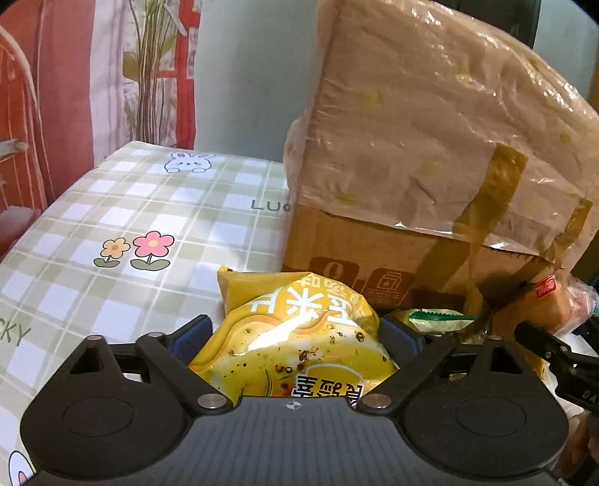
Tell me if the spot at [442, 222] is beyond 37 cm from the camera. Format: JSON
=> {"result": false}
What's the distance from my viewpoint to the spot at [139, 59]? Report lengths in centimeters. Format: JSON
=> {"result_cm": 37.5}
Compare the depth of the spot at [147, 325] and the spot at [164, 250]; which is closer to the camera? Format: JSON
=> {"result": "spot at [147, 325]"}
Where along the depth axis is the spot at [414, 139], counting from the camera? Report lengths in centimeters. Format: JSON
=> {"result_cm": 12.8}
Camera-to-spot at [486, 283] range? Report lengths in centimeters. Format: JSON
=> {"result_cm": 19.0}
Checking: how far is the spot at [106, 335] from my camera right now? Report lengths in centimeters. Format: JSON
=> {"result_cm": 16.5}
